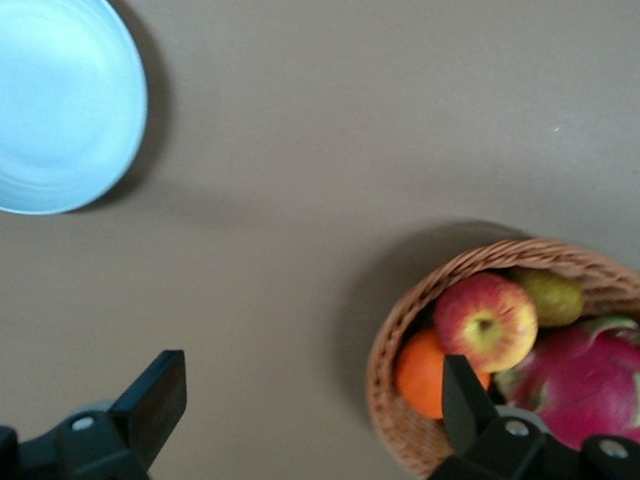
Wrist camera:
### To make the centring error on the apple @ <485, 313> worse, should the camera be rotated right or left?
left

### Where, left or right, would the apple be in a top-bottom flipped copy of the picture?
right

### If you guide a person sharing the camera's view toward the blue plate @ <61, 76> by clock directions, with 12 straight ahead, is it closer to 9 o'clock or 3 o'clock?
9 o'clock

